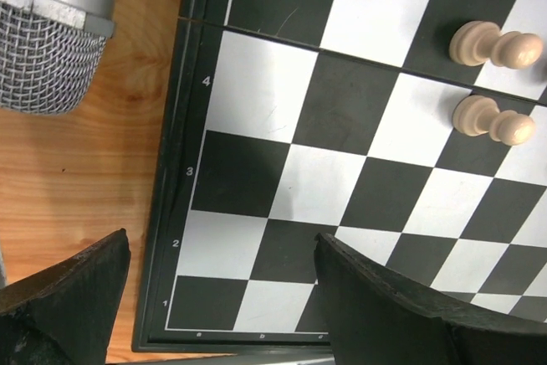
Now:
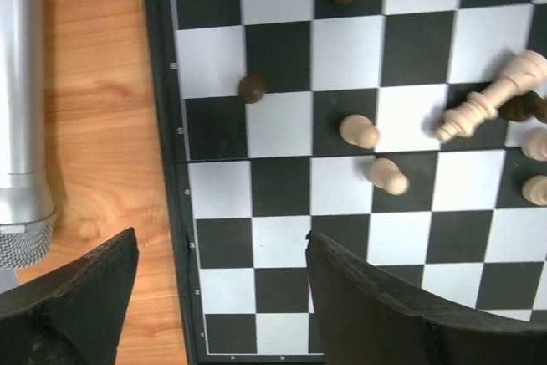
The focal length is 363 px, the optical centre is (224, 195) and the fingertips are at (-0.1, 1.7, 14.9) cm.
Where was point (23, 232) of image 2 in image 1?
[77, 28]
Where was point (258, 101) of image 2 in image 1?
out of view
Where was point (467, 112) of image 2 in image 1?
out of view
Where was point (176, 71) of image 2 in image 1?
out of view
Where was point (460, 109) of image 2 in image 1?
out of view
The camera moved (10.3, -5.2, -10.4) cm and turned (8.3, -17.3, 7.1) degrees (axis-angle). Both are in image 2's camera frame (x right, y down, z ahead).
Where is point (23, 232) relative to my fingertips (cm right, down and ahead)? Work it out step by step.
In image 1: (77, 28)
Lens distortion: small
Without the rotation = (77, 28) rotated by (-8.3, 17.3, -7.1) degrees = (184, 108)
Disparity in x = 184 − 23 = 161 px
Pixels from centre = 184 − 224 = -40 px
Depth = (focal length × move right − pixels from centre × move ahead) / disparity = (363 × 10.3 − (-40) × (-10.4)) / 161 = (3738.9 − 416) / 161 = 3322.9 / 161 = 20.6 cm
Right of the camera ≈ -11.6 cm
Down from the camera ≈ 2.1 cm
Offset = (right, down, depth) − fingertips = (-11.6, 2.1, 20.6) − (-0.1, 1.7, 14.9) = (-11.5, 0.4, 5.7) cm
Would closing now pinch that exact spot? no
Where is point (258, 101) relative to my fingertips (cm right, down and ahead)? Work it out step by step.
In image 1: out of view, so can't triangulate
Depth ≈ 19.1 cm
Right of the camera = (x − centre x) × depth / focal length = (258 − 224) × 19.1 / 363 = 1.8 cm
Down from the camera = (y − centre y) × depth / focal length = (101 − 195) × 19.1 / 363 = -4.9 cm
Offset = (right, down, depth) − fingertips = (1.8, -4.9, 19.1) − (-0.1, 1.7, 14.9) = (1.9, -6.6, 4.2) cm
Would closing now pinch that exact spot? no
